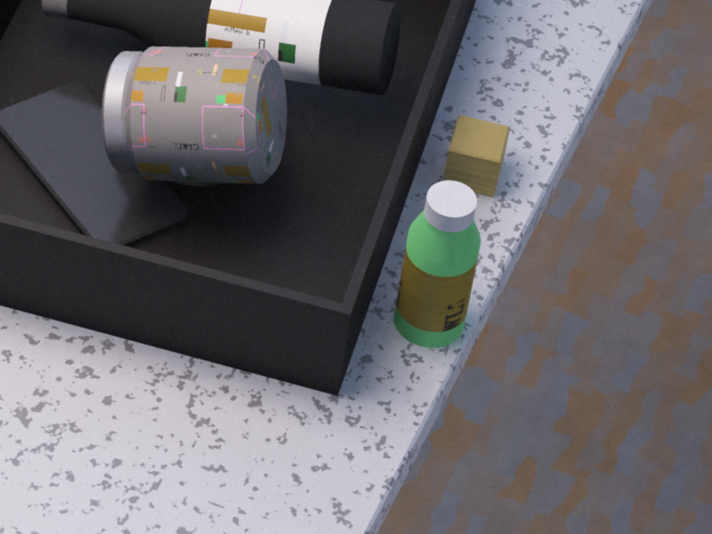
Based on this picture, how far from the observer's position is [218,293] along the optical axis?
1613 mm

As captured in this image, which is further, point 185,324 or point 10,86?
point 10,86

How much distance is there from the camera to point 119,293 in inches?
64.42

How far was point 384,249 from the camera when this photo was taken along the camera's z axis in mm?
1707

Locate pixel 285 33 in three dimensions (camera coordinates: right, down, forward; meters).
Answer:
(-0.045, -0.149, 1.743)

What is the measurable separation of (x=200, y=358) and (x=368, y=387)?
4.09 inches

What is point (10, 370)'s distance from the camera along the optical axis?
5.378 feet

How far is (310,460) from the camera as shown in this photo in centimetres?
161.7

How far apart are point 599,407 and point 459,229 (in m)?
1.309

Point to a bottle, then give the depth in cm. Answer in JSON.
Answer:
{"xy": [438, 267], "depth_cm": 163.2}

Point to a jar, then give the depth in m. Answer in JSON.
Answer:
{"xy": [195, 114], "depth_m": 1.644}

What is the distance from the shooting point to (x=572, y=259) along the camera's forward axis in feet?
9.982

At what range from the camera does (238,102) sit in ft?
5.373

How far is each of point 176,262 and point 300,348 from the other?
0.299 ft

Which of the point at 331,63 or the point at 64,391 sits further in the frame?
the point at 331,63

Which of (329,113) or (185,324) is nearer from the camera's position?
(185,324)

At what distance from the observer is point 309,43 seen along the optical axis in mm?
1741

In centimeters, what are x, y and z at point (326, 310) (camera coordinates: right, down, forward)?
(-1.7, 2.5, 160.0)

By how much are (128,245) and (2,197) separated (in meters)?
0.090
